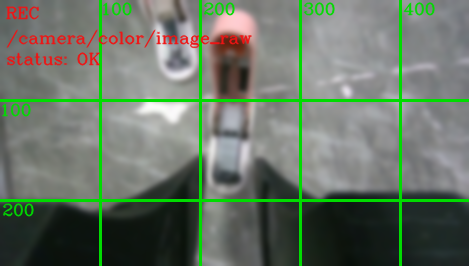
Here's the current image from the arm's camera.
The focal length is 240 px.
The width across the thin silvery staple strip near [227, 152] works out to 14 millimetres.
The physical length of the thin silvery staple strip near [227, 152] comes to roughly 22 millimetres.
